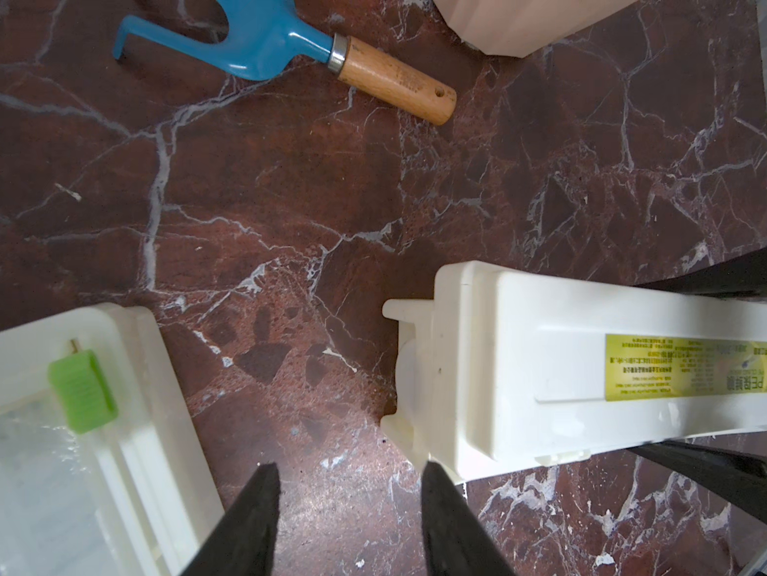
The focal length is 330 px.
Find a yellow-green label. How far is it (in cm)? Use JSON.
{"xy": [653, 366], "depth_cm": 16.1}
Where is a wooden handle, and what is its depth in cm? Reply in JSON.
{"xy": [371, 70], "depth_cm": 19.8}
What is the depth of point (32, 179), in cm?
16.0
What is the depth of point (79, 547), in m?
0.116
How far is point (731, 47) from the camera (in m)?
0.374
